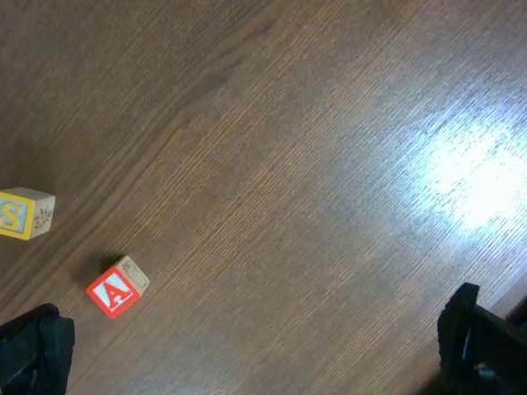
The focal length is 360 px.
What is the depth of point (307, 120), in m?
0.28
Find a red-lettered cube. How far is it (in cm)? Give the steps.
Location: (116, 290)
Edge pixels: (106, 272), (133, 303)
Size in pixels = √((133 − 106)² + (303 − 272)²) = 41 px
True size ≈ 3.0 cm
Depth = focal length × true size ÷ size in pixels = 360 × 3.0 ÷ 41 = 26.3 cm
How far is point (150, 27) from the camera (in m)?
0.27
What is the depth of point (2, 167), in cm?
28.0
